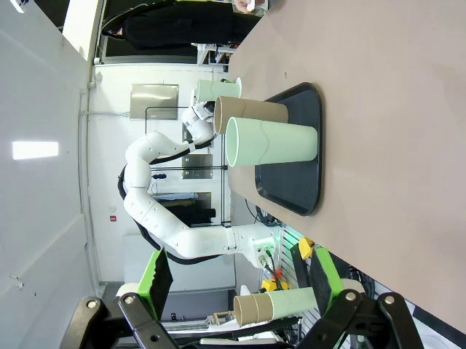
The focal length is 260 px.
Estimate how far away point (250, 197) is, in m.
0.869
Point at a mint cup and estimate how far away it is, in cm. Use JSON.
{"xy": [256, 142], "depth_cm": 42.4}
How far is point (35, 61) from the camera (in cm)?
193.6
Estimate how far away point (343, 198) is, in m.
0.403
